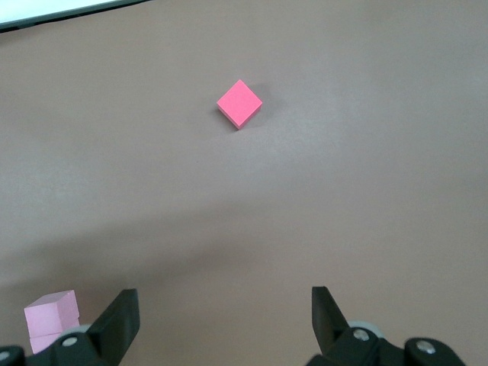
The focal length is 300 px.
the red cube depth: 52.3 cm.
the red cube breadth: 6.3 cm.
